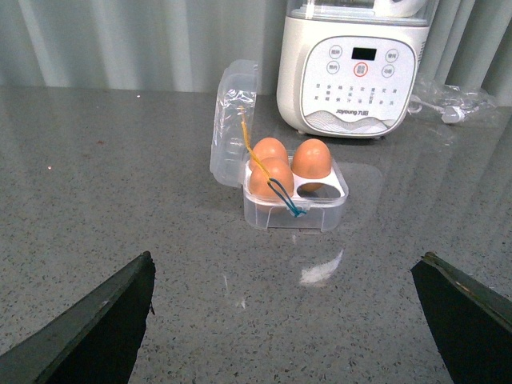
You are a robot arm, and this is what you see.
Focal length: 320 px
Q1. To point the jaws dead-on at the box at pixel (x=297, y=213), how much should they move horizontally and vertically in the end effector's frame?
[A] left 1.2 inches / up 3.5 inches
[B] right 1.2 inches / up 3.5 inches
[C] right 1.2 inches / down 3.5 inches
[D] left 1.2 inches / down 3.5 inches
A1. C

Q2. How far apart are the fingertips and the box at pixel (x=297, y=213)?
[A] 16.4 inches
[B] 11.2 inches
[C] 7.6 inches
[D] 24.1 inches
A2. C

